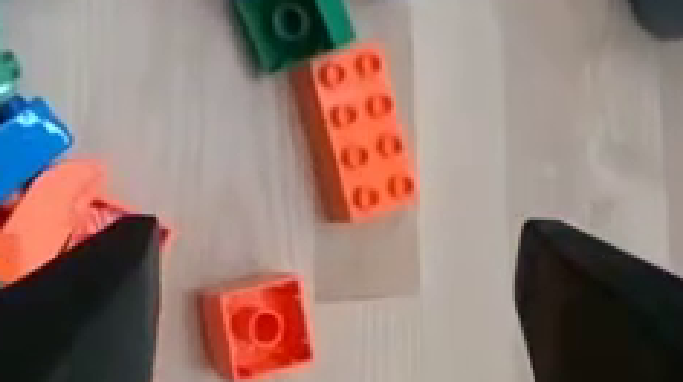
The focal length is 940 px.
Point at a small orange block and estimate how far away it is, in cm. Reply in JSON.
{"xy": [259, 322], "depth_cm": 33.7}
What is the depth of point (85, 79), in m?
0.336
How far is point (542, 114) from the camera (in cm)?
42.1
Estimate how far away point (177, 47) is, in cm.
35.2
